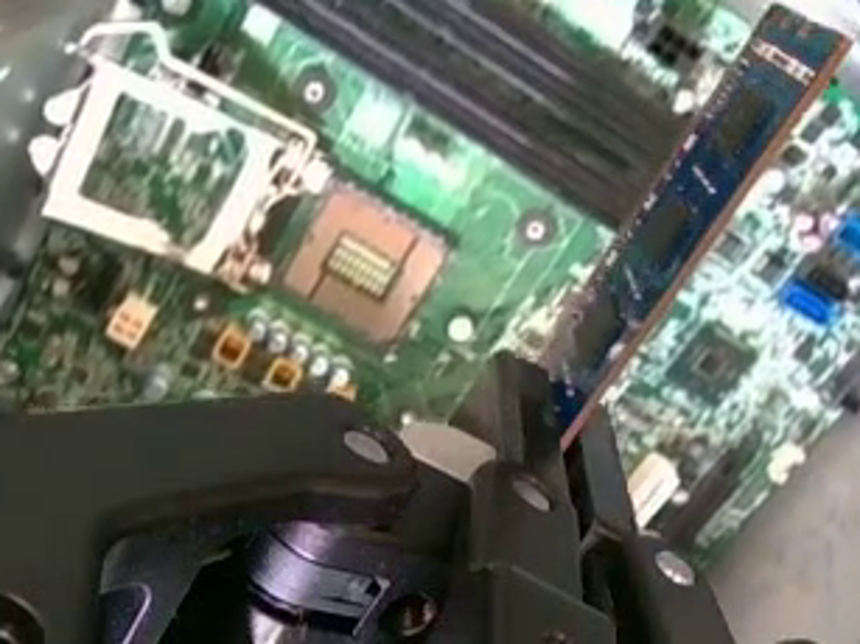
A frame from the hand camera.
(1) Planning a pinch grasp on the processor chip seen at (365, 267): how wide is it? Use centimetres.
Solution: 3.9 cm
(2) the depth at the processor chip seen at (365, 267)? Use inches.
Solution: 13.3 in
